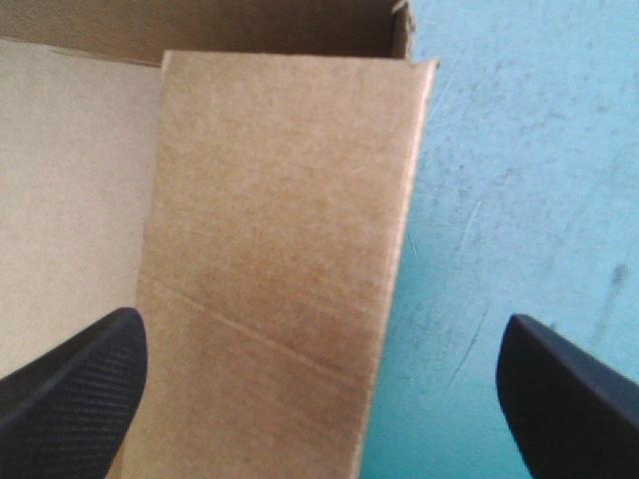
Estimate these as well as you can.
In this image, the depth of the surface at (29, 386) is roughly 82 mm.
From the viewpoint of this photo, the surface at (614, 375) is 92 mm away.
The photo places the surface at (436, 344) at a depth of 241 mm.
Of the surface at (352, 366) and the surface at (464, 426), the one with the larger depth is the surface at (464, 426).
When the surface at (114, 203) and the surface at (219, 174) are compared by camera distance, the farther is the surface at (114, 203).
